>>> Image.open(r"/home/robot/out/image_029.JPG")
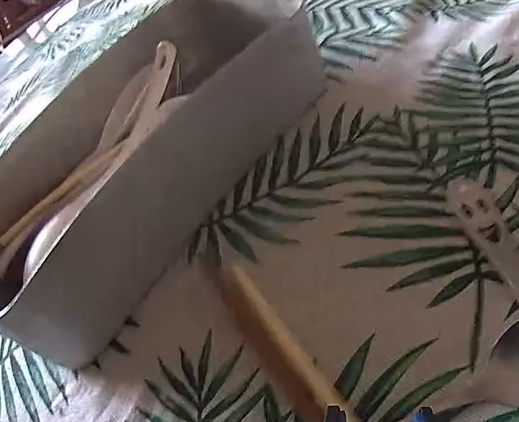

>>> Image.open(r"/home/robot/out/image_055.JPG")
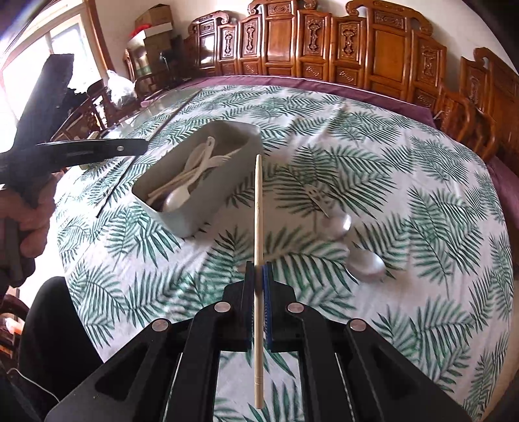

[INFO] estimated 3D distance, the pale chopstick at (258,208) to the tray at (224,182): 13.6 cm.
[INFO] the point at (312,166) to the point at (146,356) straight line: 31.4 cm.
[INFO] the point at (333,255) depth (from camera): 21.2 cm.
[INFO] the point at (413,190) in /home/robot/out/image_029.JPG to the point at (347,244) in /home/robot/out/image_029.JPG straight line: 3.7 cm.
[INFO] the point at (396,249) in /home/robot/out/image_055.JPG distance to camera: 20.0 cm.
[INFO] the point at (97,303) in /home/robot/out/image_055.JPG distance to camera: 20.0 cm.
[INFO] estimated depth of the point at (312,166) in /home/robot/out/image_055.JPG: 30.5 cm.
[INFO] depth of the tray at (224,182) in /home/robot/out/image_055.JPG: 26.4 cm.
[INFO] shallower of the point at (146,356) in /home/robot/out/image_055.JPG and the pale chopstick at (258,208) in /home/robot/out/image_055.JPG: The point at (146,356) in /home/robot/out/image_055.JPG.
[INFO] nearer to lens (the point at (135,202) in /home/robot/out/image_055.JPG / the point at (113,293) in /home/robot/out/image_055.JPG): The point at (113,293) in /home/robot/out/image_055.JPG.
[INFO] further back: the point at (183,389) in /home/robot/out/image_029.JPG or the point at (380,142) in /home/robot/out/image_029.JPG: The point at (380,142) in /home/robot/out/image_029.JPG.
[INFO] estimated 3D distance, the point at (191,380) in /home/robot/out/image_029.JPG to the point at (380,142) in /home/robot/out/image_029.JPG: 12.9 cm.
